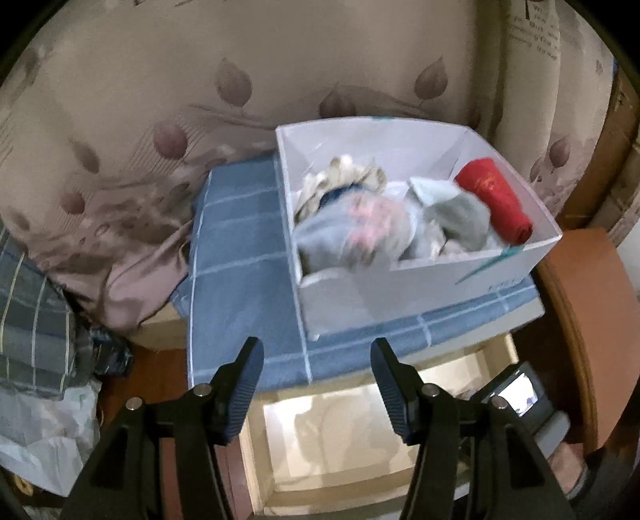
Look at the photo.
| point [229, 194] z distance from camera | 37 cm |
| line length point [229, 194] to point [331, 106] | 22 cm |
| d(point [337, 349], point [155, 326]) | 52 cm |
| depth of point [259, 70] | 25 cm |
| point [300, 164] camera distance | 33 cm |
